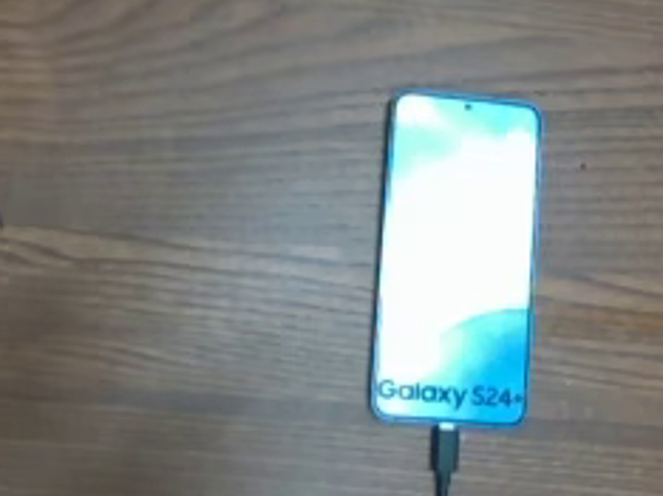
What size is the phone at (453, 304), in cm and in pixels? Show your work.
Physical size: about 15.8 cm
Opposite edges: (447, 420), (466, 95)
Size in pixels = sqrt((466 - 447)^2 + (420 - 95)^2) = 326 px
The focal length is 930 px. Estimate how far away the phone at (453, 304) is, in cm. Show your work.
Distance = focal length * physical size / size in pixels = 930 * 15.8 / 326 = 45.1 cm
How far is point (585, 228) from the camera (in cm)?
46.0
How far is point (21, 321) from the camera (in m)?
0.429
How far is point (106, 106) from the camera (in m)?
0.443
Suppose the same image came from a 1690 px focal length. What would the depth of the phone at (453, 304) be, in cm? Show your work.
Distance = focal length * physical size / size in pixels = 1690 * 15.8 / 326 = 81.9 cm
